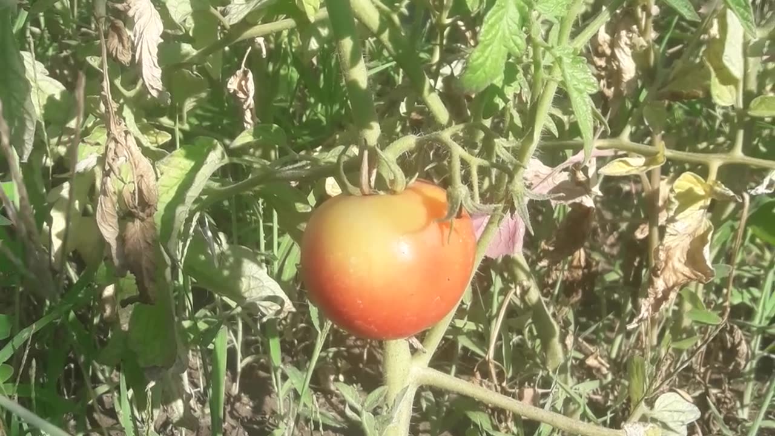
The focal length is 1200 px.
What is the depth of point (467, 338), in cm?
63.2
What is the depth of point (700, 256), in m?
0.558
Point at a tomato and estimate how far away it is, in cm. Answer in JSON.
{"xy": [387, 261], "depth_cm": 45.3}
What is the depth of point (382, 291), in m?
0.456
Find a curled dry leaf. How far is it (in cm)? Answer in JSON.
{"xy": [680, 245], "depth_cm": 56.4}
